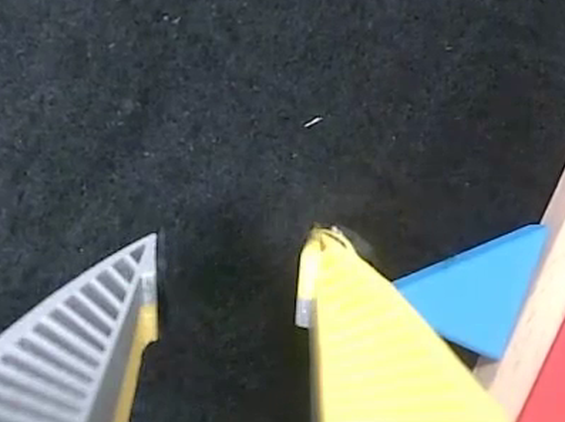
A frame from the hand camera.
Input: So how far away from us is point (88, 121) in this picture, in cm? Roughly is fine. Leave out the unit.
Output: 14
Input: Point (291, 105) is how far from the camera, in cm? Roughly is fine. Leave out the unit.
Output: 15
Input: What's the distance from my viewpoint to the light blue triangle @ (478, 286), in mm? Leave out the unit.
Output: 159
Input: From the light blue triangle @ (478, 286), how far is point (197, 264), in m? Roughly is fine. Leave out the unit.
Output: 0.07
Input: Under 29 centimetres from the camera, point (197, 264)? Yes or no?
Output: Yes.
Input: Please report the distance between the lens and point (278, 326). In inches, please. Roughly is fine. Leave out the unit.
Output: 6
